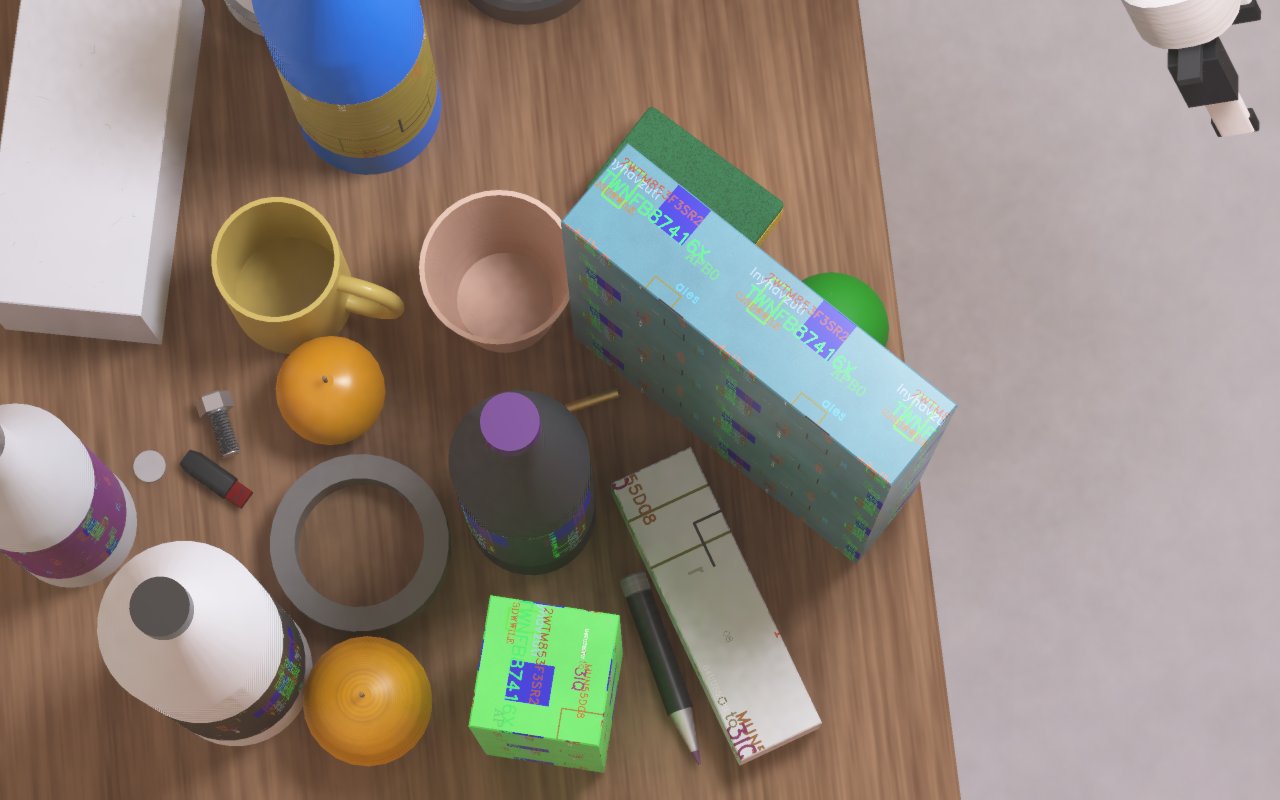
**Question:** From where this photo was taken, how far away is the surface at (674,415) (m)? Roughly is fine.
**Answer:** 1.9

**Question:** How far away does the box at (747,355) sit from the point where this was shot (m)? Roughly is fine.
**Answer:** 1.7

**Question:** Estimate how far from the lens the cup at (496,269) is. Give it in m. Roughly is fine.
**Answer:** 2.0

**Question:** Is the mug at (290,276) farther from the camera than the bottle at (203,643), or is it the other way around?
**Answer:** mug

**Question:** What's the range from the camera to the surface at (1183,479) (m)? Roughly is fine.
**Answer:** 2.7

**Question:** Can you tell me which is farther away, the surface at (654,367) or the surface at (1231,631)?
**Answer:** surface at (1231,631)

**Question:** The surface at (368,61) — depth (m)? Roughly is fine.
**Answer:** 1.8

